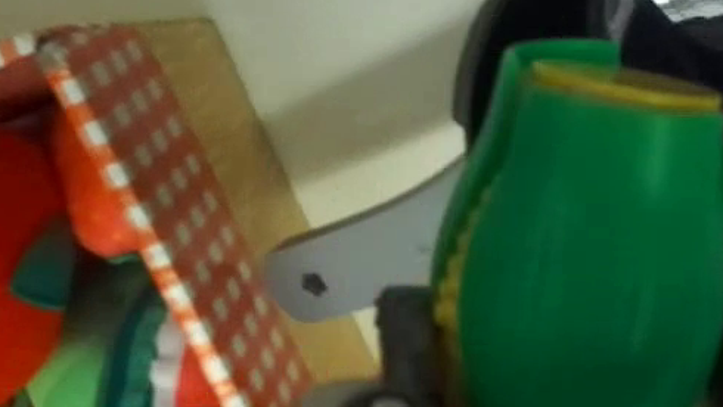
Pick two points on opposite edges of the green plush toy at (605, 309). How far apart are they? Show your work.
Actual span ≈ 3.8 cm
Endpoints: (434, 256), (718, 345)
Span in the image = √((718 - 434)² + (345 - 256)²) = 298 px
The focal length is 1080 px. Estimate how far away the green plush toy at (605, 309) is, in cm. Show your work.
Distance = focal length × actual span / span in the image = 1080 × 3.8 / 298 = 13.8 cm
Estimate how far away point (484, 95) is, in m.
0.223
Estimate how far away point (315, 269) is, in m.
0.273
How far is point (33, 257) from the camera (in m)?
0.277
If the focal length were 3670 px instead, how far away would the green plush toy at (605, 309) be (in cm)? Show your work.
Distance = focal length × actual span / span in the image = 3670 × 3.8 / 298 = 46.8 cm
